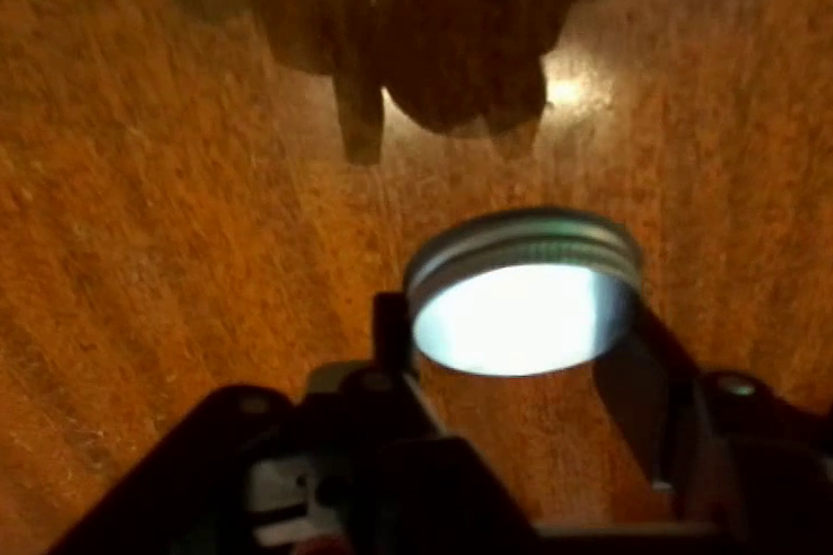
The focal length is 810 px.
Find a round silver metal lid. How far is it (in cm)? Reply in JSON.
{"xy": [523, 280], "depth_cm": 13.6}
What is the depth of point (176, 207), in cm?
19.9
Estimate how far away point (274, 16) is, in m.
0.17
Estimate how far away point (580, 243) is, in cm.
13.5
